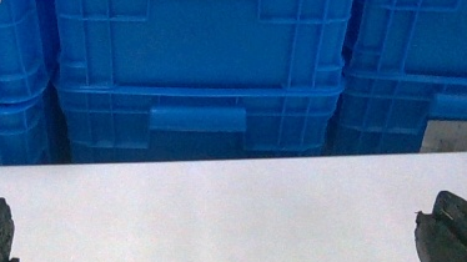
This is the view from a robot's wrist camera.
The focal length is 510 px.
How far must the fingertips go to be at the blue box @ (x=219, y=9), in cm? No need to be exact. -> 40
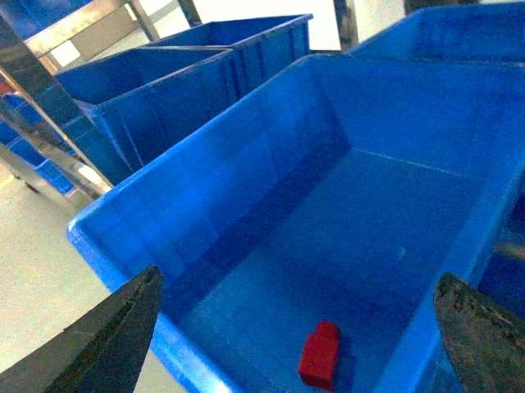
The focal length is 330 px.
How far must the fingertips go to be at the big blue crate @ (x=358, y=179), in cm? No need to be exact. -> 43
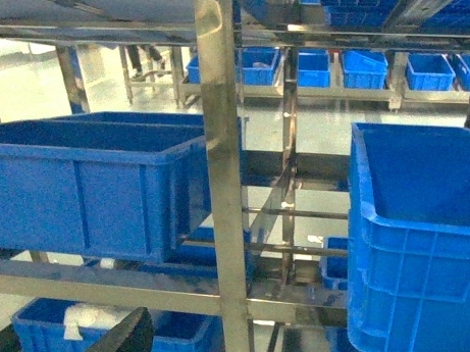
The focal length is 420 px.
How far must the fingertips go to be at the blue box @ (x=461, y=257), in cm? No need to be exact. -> 31
